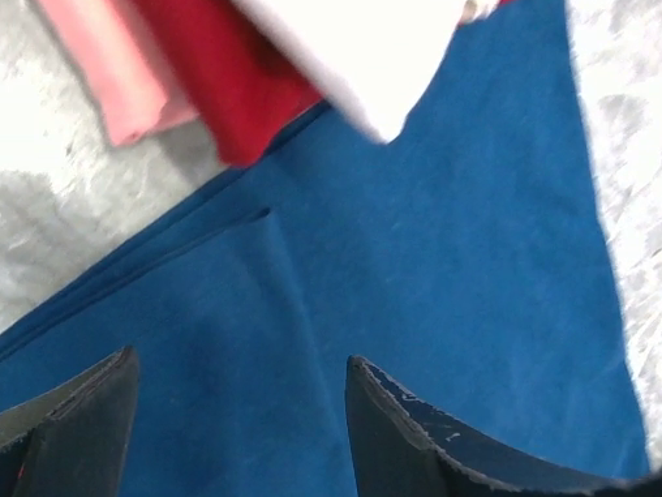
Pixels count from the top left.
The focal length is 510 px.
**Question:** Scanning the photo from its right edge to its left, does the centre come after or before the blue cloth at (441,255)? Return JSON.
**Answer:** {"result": "after"}

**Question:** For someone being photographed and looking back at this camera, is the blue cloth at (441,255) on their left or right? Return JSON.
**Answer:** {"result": "left"}

